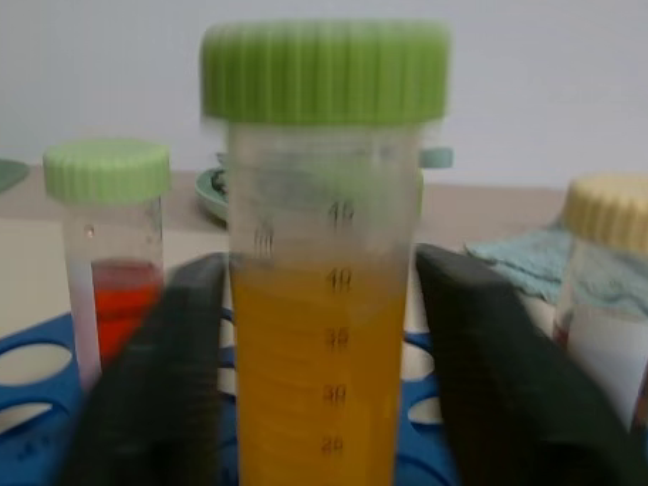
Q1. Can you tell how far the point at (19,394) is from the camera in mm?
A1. Approximately 162 millimetres

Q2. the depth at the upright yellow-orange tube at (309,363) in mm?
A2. Approximately 89 millimetres

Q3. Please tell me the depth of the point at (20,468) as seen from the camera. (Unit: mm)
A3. Approximately 135 millimetres

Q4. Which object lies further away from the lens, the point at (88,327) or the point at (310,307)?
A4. The point at (88,327)

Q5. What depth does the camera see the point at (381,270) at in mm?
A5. Approximately 87 millimetres

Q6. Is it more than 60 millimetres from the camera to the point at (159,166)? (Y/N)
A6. Y

